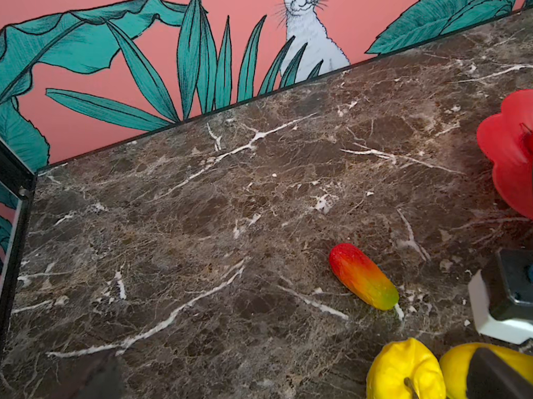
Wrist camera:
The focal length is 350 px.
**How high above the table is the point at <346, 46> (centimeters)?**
2.1 cm

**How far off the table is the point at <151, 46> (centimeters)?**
11.8 cm

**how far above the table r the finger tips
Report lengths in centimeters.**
27.3 cm

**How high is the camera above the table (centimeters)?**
37.6 cm

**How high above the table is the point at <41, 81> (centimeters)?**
11.6 cm

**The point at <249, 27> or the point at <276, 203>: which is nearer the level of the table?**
The point at <276, 203>

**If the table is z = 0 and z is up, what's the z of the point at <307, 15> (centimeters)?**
9.4 cm

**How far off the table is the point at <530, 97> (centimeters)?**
3.4 cm

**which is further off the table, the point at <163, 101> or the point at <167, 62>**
The point at <167, 62>

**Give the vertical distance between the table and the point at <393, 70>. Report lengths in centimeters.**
0.0 cm

